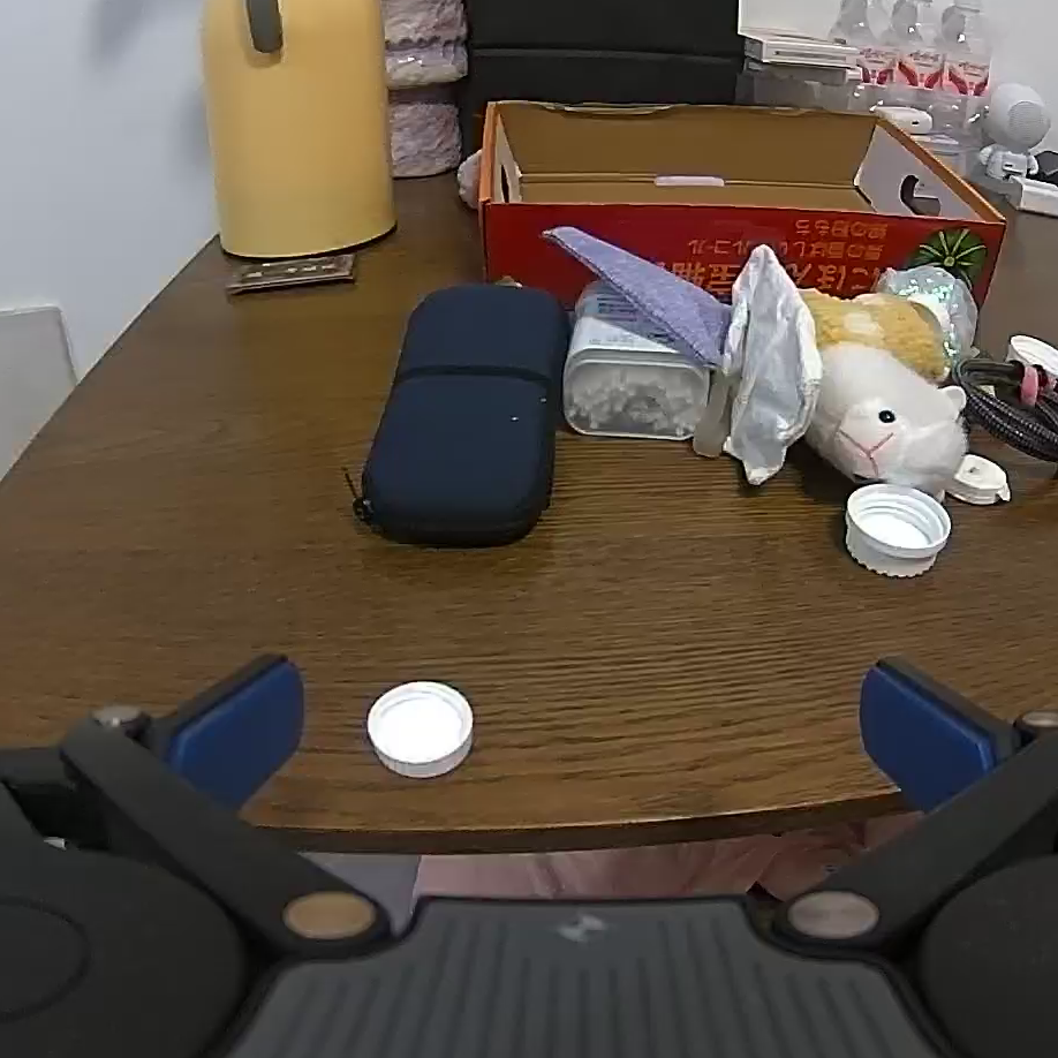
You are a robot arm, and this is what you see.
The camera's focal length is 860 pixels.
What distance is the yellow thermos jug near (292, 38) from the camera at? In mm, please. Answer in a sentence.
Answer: The z-distance from the camera to the yellow thermos jug near (292, 38) is 500mm.
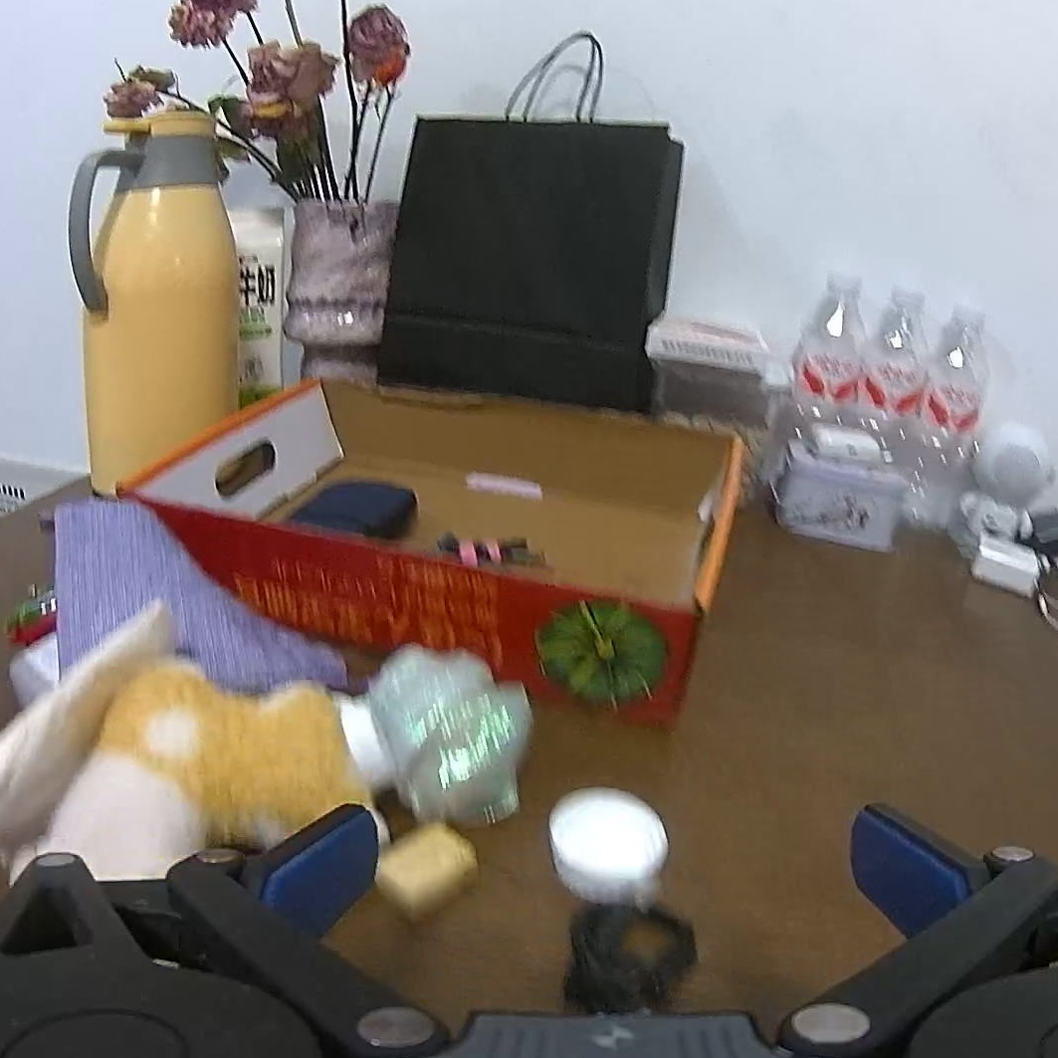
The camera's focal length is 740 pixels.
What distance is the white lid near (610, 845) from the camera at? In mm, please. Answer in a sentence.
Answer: The z-distance from the camera to the white lid near (610, 845) is 249mm.
